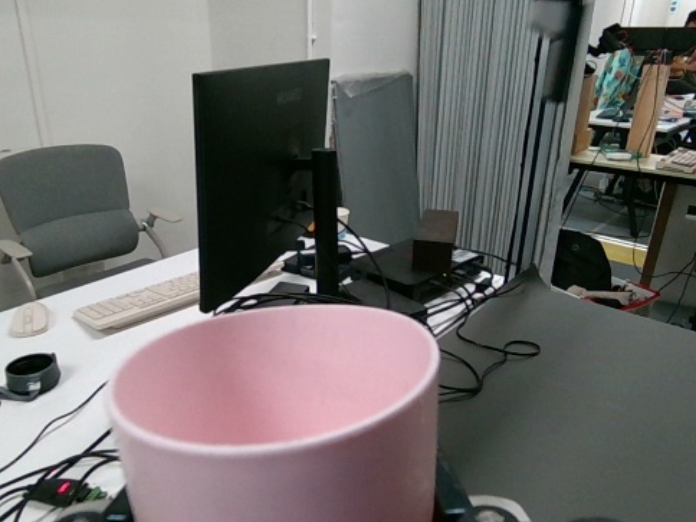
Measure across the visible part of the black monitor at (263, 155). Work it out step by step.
Actual size ~ 31.3 cm
Edge pixels: (260, 67), (267, 267)
Size in the image = sqrt((267 - 260)**2 + (267 - 67)**2) = 200 px
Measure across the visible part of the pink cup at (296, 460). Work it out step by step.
Actual size ~ 5.8 cm
Edge pixels: (122, 460), (435, 460)
Size in the image = 435 - 122 = 313 px
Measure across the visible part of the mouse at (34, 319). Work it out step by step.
Actual size ~ 6.6 cm
Edge pixels: (13, 319), (49, 319)
Size in the image = 49 - 13 = 36 px
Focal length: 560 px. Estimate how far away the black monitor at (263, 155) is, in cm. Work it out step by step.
Depth = focal length * actual size / size in the image = 560 * 31.3 / 200 = 87.6 cm
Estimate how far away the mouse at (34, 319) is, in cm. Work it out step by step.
Depth = focal length * actual size / size in the image = 560 * 6.6 / 36 = 102.7 cm
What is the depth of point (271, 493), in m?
0.09
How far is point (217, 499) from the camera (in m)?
0.09
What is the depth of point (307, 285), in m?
1.11
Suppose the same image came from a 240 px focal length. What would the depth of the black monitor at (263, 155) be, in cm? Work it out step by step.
Depth = focal length * actual size / size in the image = 240 * 31.3 / 200 = 37.6 cm
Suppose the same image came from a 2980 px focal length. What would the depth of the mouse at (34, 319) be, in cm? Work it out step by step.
Depth = focal length * actual size / size in the image = 2980 * 6.6 / 36 = 546.3 cm
